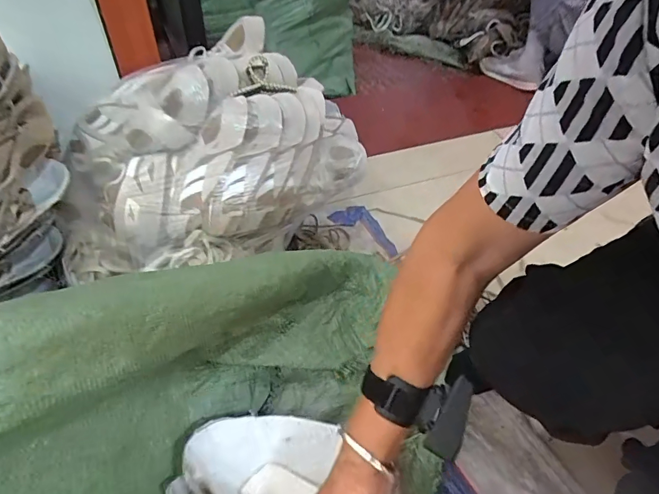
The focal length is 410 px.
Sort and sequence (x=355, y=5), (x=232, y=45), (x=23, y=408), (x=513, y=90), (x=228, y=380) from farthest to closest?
(x=355, y=5)
(x=513, y=90)
(x=232, y=45)
(x=228, y=380)
(x=23, y=408)

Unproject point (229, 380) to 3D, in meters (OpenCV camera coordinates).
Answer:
(-0.136, 0.182, 0.554)

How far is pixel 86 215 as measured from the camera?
25.06 inches

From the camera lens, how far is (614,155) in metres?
0.221

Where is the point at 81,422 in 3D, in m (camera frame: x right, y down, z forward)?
(-0.251, 0.178, 0.408)

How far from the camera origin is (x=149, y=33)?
0.875 m

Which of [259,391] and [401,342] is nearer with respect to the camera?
[401,342]

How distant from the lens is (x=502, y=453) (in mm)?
571

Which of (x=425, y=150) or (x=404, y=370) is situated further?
(x=425, y=150)

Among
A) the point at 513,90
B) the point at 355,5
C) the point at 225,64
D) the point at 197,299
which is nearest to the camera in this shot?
the point at 197,299

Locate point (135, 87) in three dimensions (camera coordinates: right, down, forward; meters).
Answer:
(-0.296, -0.244, 0.620)

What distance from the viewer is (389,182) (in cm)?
102.8

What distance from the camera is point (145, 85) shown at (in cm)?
62.1

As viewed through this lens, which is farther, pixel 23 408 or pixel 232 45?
pixel 232 45

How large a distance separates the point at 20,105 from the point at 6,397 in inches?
15.37

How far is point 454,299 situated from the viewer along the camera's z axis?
0.326m

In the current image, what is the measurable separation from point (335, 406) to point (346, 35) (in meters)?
1.392

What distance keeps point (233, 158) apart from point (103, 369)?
32.6 centimetres

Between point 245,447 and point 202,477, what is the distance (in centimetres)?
8.0

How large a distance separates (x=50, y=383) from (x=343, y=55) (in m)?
1.471

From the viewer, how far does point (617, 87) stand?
8.06 inches

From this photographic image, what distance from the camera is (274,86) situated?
0.616 meters

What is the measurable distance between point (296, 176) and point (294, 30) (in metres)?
0.951
